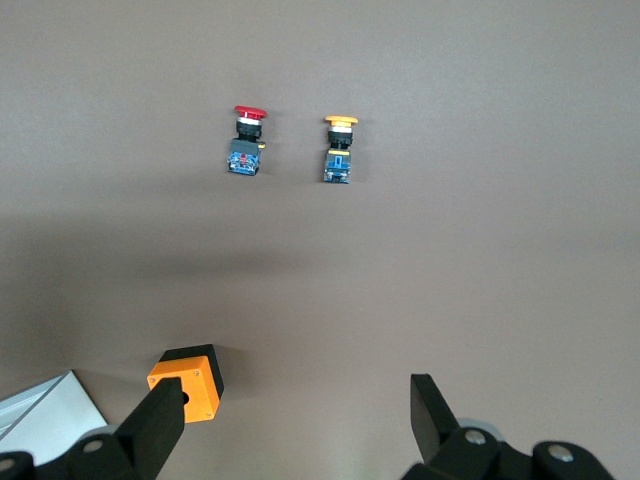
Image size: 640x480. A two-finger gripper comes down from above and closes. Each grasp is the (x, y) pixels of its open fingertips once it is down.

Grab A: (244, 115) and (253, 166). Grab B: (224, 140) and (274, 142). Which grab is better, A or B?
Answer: B

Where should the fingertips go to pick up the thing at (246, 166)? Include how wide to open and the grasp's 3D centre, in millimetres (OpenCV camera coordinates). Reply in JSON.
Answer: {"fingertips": [[226, 136], [274, 145]], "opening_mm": 58, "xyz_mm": [-88, -123, 473]}

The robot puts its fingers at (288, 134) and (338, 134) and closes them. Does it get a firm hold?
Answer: No

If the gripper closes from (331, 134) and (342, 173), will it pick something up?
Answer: No

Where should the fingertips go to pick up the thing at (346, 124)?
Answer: [[318, 149], [358, 150]]

